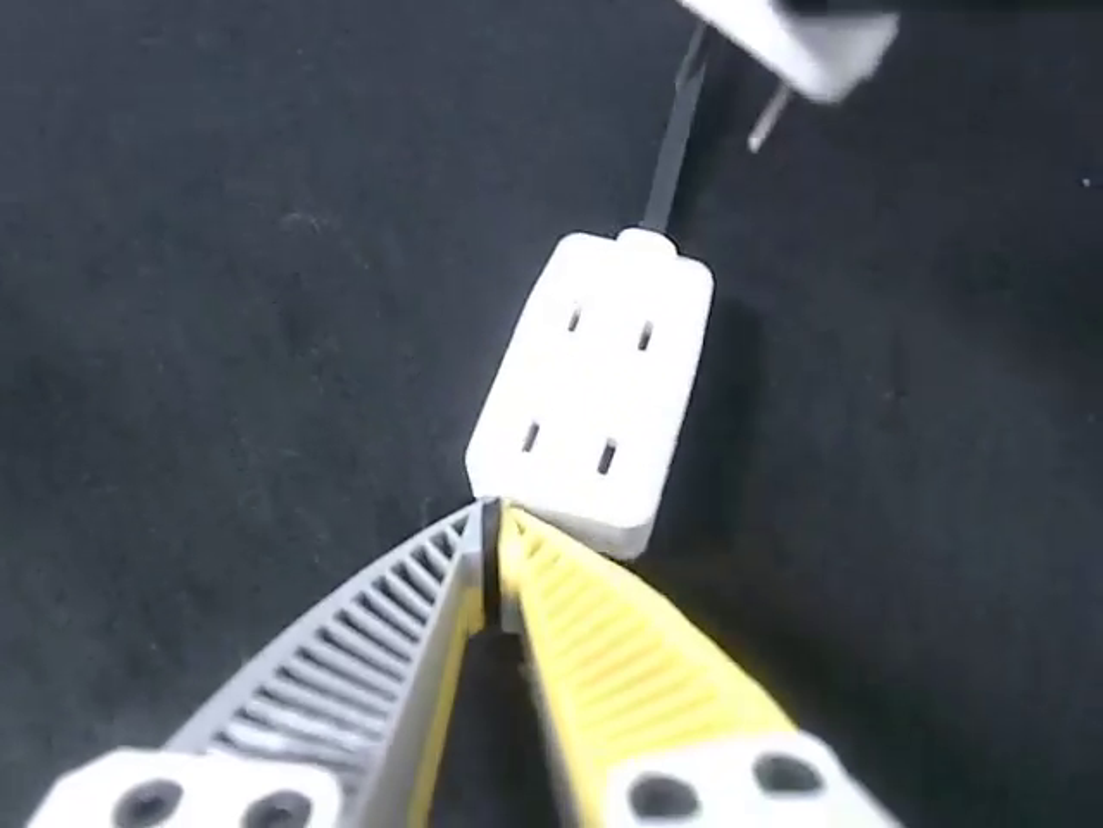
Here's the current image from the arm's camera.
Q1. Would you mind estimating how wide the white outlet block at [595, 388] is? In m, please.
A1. 0.033

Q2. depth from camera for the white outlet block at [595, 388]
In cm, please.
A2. 13.1

